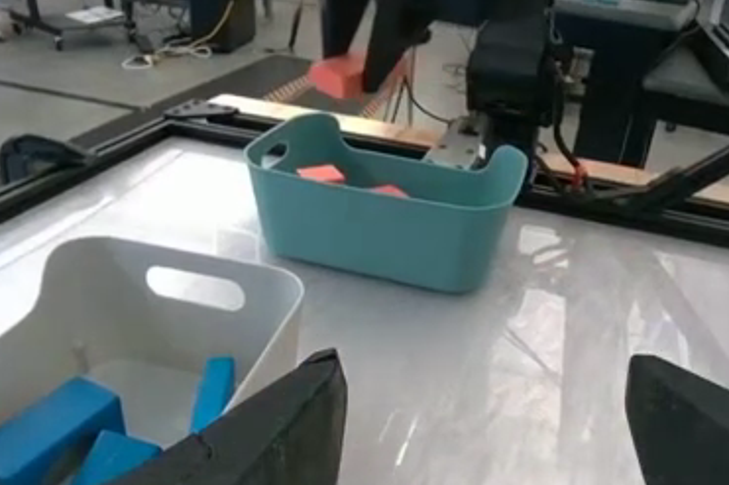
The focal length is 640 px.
Prompt: The blue bin at <419, 240> — depth? I need it in centimetres. Round it. Answer in JSON.
Response: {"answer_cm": 46}

Prompt: Tell me how far the end effector's fingertips are from the blue block at <8, 458>. I need it in centimetres. Round it. Answer in JSON.
Response: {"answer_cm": 26}

Prompt: Is the blue bin at <419, 240> on the left or right of the gripper as seen in the photo? Answer in JSON.
Response: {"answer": "left"}

